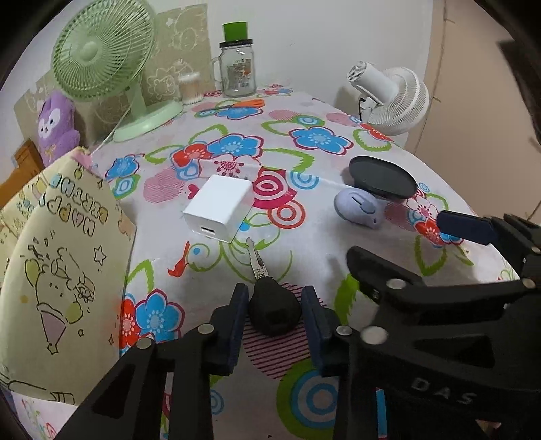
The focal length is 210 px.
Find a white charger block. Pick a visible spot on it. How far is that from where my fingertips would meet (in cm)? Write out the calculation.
Where the fingertips would meet: at (271, 290), depth ≈ 13.1 cm
White charger block: at (218, 208), depth ≈ 14.2 cm
Forward = object depth - fingertip depth = 14.2 - 13.1 = 1.1 cm
Right of the fingertips ≈ -3.7 cm
Down from the fingertips ≈ -5.4 cm
Straight-line distance = √(forward² + right² + down²) = √(1.1² + (-3.7)² + (-5.4)²) = 6.6 cm
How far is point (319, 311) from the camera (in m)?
0.089
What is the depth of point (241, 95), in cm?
37.8
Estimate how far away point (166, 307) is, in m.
0.122
